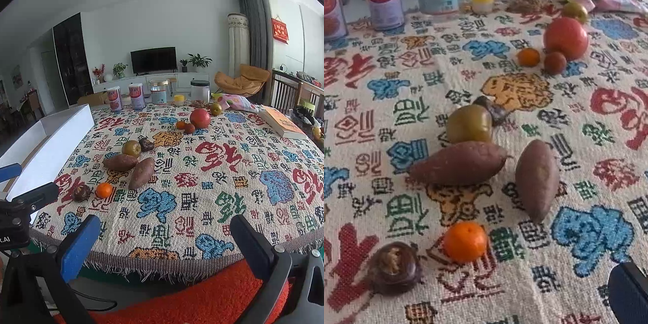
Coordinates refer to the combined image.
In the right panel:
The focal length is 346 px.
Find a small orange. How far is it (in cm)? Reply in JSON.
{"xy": [465, 241], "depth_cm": 25.8}
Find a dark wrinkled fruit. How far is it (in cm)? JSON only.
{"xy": [396, 269], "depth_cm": 24.5}
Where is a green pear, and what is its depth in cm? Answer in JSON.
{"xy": [469, 123], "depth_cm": 33.0}
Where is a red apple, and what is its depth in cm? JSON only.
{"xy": [566, 37], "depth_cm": 45.2}
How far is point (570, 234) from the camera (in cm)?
28.0
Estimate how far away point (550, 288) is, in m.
0.25
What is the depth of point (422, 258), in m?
0.28
